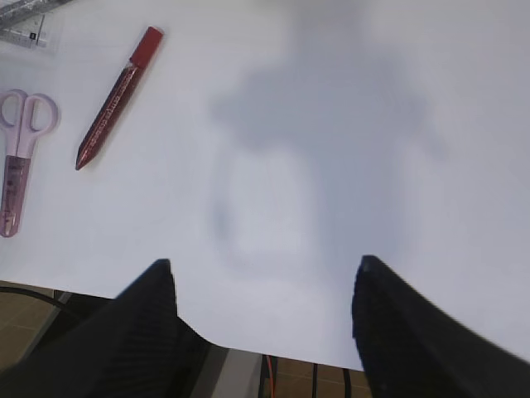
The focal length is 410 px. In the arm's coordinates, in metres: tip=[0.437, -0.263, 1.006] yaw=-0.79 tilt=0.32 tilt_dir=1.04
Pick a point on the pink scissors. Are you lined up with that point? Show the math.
Pink scissors: at (21, 158)
Where the gripper would land: (279, 185)
Offset right in the image ≈ -0.216 m
Offset up in the image ≈ 0.021 m
Image right, in the arm's axes = (cos(yaw), sin(yaw)) = (cos(-0.79), sin(-0.79)) = (0.704, -0.710)
Image up, in the arm's axes = (-sin(yaw), cos(yaw)) = (0.710, 0.704)
Move = offset right * image right + offset up * image up = -0.216 * (0.704, -0.710) + 0.021 * (0.710, 0.704) = (-0.137, 0.168) m
New position = tip + move = (0.437, -0.263) + (-0.137, 0.168) = (0.300, -0.095) m
Length of the move = sqrt((-0.137)^2 + 0.168^2) = 0.217 m
Lined up (within 0.02 m)? 0.217 >= 0.02, so no
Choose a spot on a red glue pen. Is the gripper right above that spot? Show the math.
Red glue pen: at (116, 99)
Where the gripper would land: (279, 185)
Offset right in the image ≈ -0.132 m
Offset up in the image ≈ 0.069 m
Image right, in the arm's axes = (cos(yaw), sin(yaw)) = (cos(-0.79), sin(-0.79)) = (0.704, -0.710)
Image up, in the arm's axes = (-sin(yaw), cos(yaw)) = (0.710, 0.704)
Move = offset right * image right + offset up * image up = -0.132 * (0.704, -0.710) + 0.069 * (0.710, 0.704) = (-0.044, 0.142) m
New position = tip + move = (0.437, -0.263) + (-0.044, 0.142) = (0.393, -0.121) m
Length of the move = sqrt((-0.044)^2 + 0.142^2) = 0.149 m
Lined up (within 0.02 m)? 0.149 >= 0.02, so no
